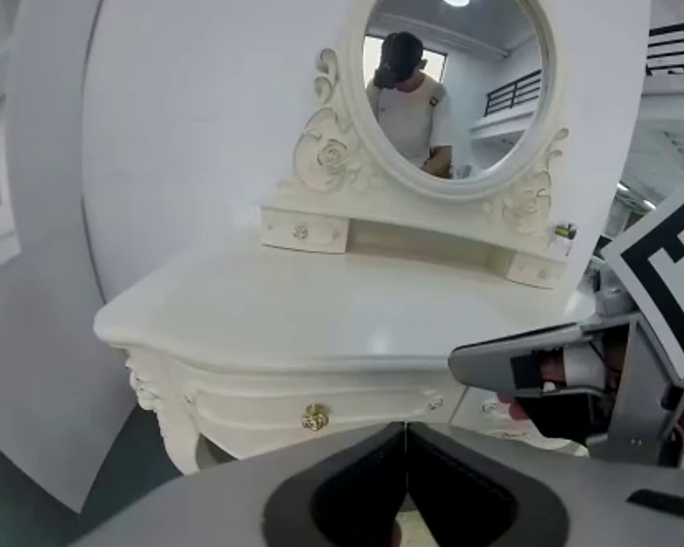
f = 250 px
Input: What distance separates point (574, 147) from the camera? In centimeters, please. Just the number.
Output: 45.6
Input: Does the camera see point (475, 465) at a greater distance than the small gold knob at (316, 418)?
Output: Nope
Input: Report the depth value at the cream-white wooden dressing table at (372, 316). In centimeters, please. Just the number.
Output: 31.6
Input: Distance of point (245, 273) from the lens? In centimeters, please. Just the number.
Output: 39.9
